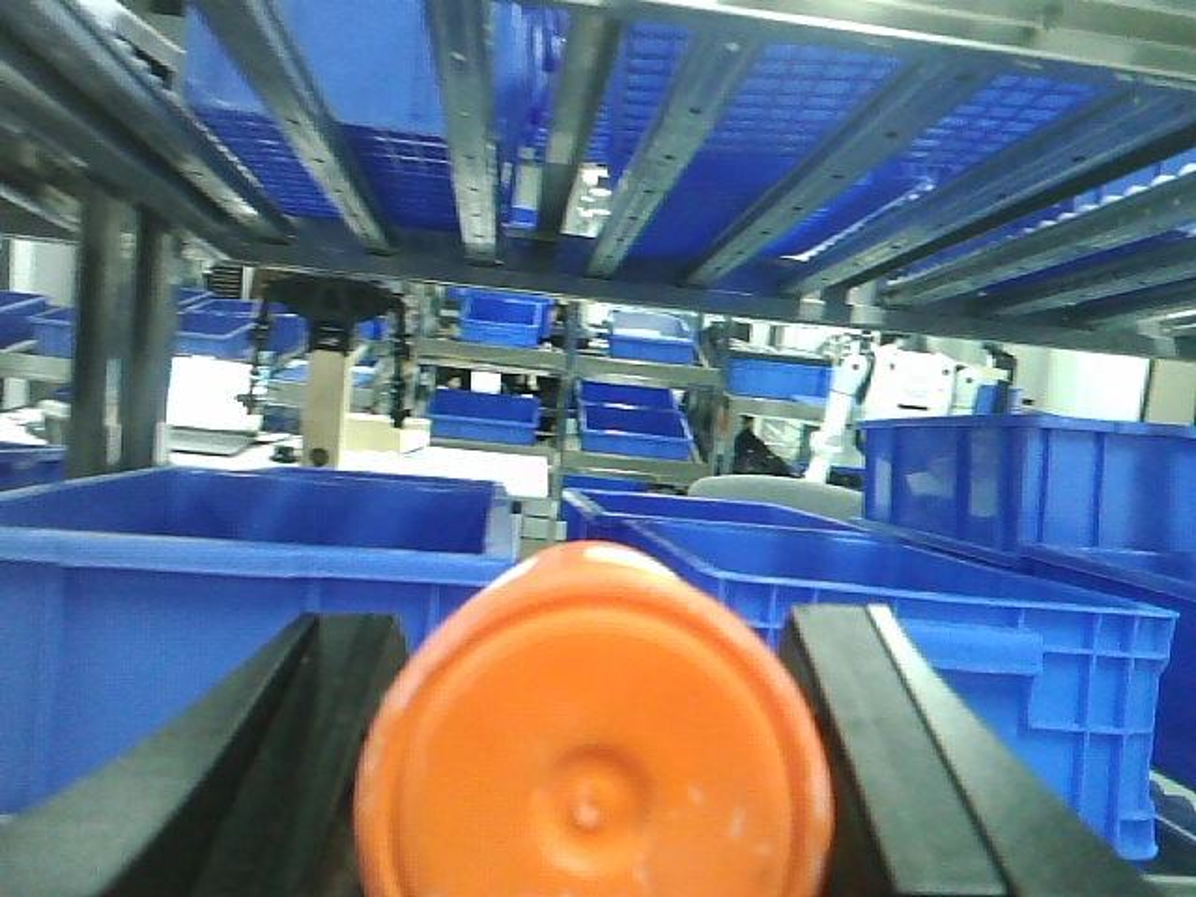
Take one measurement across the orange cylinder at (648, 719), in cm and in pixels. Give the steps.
Real size ≈ 4.2 cm
Opposite edges: (374, 719), (815, 719)
Size in pixels = 815 - 374 = 441 px
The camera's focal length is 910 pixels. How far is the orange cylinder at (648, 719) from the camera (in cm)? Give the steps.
Depth = focal length · real size / size in pixels = 910 · 4.2 / 441 = 8.7 cm
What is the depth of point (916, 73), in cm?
59.9
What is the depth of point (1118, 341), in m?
1.379
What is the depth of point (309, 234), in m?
1.288
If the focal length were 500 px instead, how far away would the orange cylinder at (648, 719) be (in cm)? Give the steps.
Depth = focal length · real size / size in pixels = 500 · 4.2 / 441 = 4.8 cm
